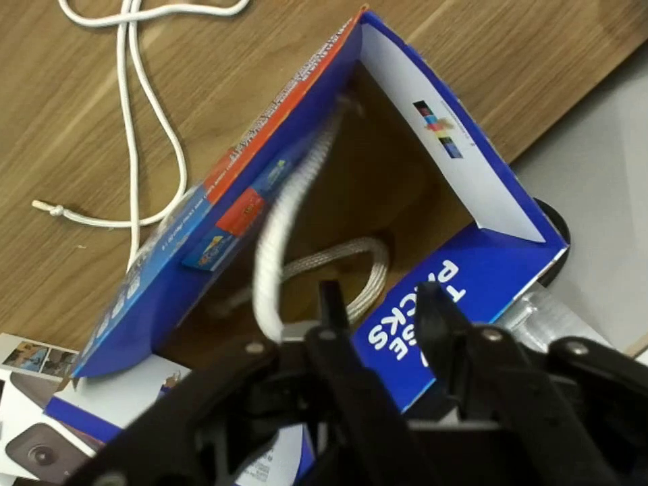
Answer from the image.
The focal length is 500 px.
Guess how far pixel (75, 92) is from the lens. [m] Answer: 0.415 m.
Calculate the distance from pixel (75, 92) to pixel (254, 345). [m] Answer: 0.390 m.
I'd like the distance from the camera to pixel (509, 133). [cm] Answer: 48.8 cm.
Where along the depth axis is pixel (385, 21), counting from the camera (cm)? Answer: 44.2 cm.
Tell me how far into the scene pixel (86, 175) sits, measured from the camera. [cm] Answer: 43.7 cm.
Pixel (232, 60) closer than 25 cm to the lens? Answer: No.
